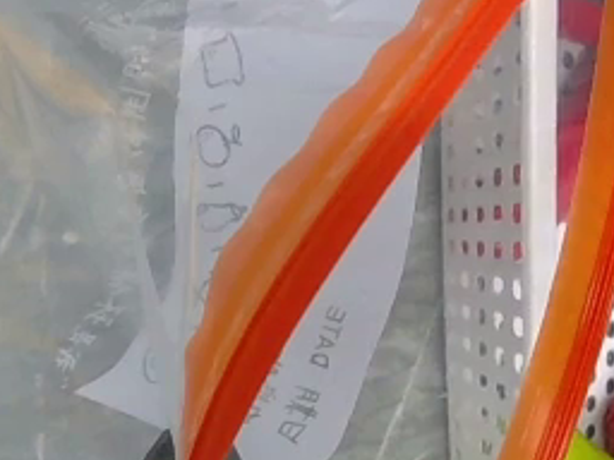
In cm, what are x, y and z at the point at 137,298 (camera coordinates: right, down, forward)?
(-5.7, 2.3, 31.0)

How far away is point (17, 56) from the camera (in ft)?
0.962

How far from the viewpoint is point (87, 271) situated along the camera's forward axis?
30.3 cm

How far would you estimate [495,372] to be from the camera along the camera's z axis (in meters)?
0.311

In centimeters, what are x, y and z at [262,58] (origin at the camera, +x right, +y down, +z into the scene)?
(-1.5, -5.7, 32.3)

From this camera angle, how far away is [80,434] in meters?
0.302

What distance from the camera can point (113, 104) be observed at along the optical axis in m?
0.307

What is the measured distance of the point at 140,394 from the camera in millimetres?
311

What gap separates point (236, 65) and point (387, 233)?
0.266 feet

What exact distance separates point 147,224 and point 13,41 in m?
0.070

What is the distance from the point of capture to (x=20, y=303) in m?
0.293

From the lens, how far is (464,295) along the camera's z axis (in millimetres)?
338

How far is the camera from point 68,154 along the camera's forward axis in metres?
0.300

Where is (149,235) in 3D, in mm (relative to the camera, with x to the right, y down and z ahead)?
(-53, 2, 312)
